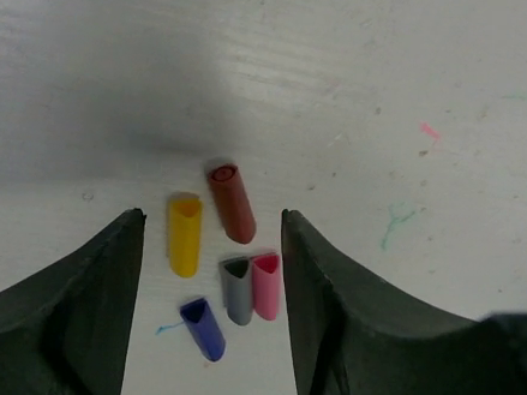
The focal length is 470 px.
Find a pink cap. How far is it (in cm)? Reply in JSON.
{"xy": [265, 265], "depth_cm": 19.8}
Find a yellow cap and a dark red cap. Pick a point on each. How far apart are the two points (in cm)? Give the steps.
Yellow cap: pixel (185, 209), depth ≈ 17.3 cm
Dark red cap: pixel (226, 183), depth ≈ 17.1 cm
Difference across the image ≈ 1.8 cm
Depth difference = 17.3 − 17.1 = 0.2 cm
Distance = √(difference across the image² + depth difference²) = √(1.8² + 0.2²) = 1.8 cm
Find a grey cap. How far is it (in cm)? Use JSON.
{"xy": [233, 269], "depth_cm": 19.4}
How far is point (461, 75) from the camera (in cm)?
18.2
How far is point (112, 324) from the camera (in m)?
0.107
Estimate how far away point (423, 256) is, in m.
0.229
